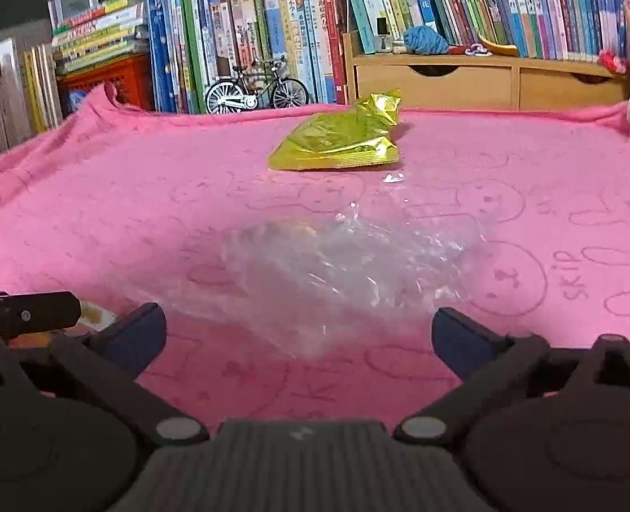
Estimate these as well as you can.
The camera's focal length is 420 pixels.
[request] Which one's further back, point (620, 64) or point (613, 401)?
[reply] point (620, 64)
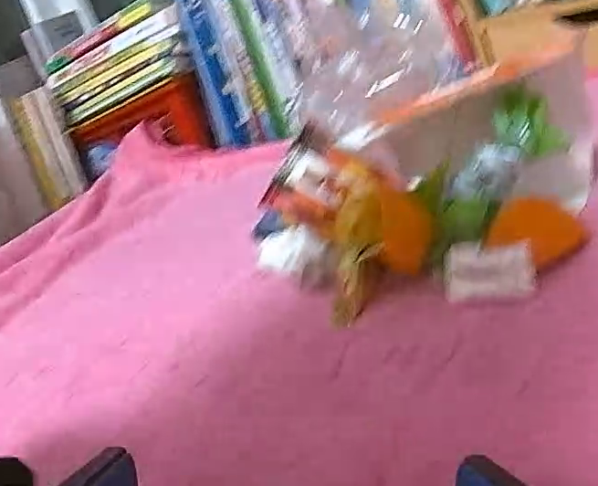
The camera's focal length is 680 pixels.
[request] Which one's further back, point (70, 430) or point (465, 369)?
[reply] point (70, 430)
